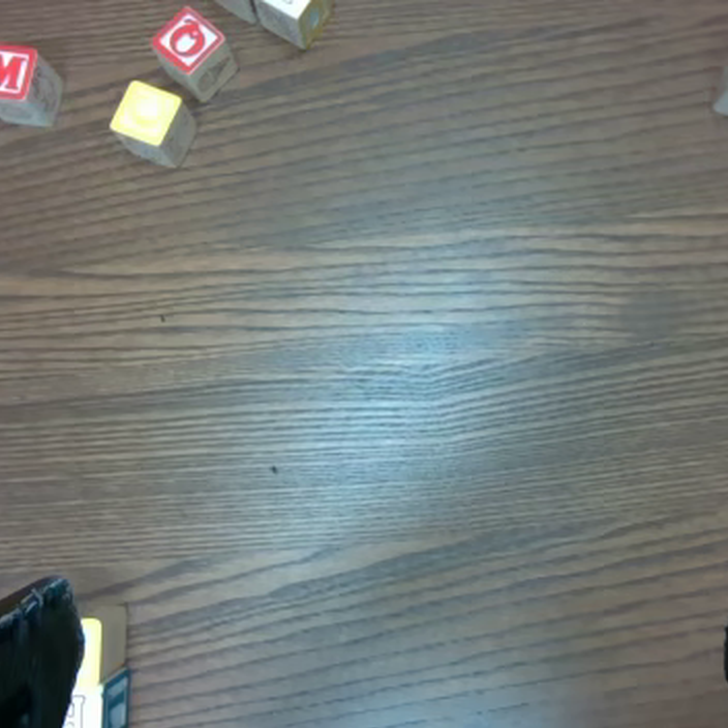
finger alignment to the yellow-faced cube @ <154, 127> (cm; positive means right and down): (-13.0, -4.1)
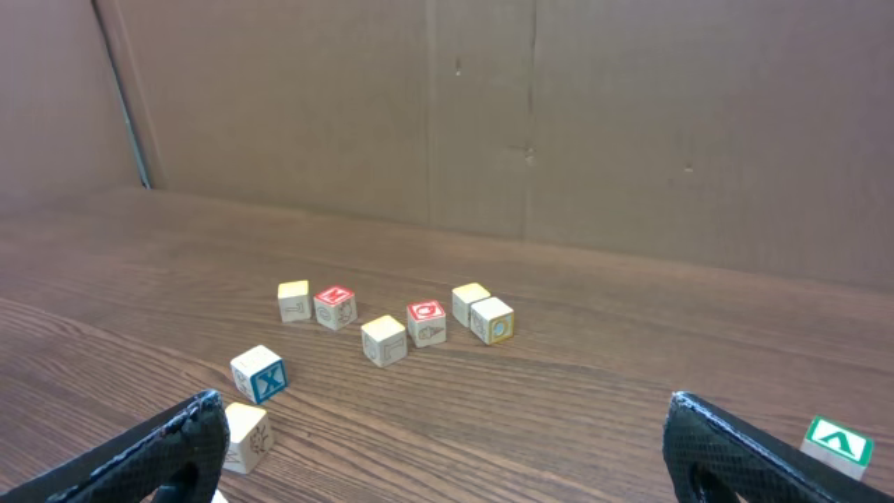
finger alignment to the whitish block @ <246, 418> (cm; use signs: + is right and down): (-13.6, +16.3)
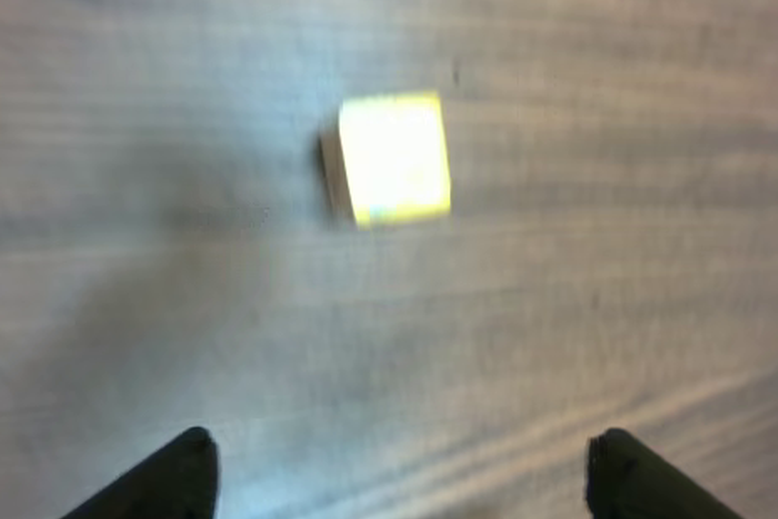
finger alignment to the yellow block (cm; positive means right and down): (-0.1, -4.0)
